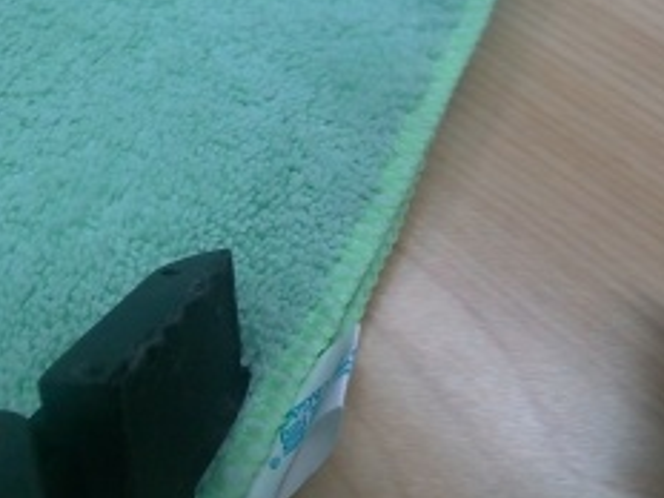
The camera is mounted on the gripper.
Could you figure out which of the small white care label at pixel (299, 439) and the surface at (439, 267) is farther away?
The surface at (439, 267)
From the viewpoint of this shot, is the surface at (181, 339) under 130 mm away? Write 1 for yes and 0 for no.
1
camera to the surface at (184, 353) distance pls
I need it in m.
0.074 m
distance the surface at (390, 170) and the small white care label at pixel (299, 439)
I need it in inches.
1.8 in
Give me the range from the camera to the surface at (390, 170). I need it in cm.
10.3 cm
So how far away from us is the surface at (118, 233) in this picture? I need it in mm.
104 mm
